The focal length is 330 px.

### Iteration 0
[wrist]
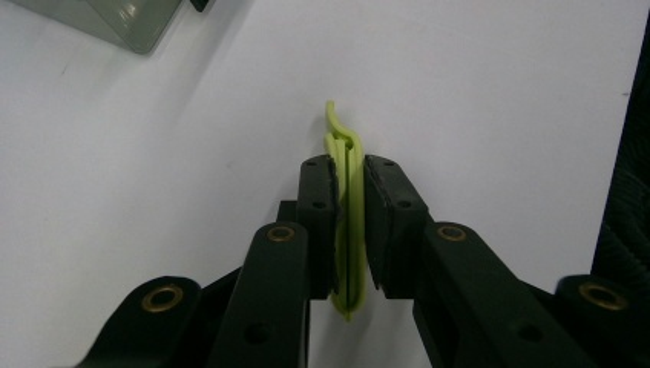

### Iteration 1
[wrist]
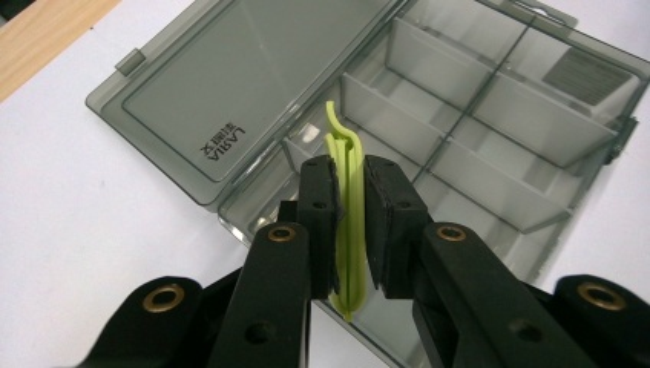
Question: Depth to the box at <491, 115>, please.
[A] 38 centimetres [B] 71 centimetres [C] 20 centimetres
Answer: C

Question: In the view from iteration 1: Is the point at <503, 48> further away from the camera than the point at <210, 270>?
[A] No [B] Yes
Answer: B

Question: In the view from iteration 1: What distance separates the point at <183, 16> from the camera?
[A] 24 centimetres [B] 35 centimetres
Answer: A

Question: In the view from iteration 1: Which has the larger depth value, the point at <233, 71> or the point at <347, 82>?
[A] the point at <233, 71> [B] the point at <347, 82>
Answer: A

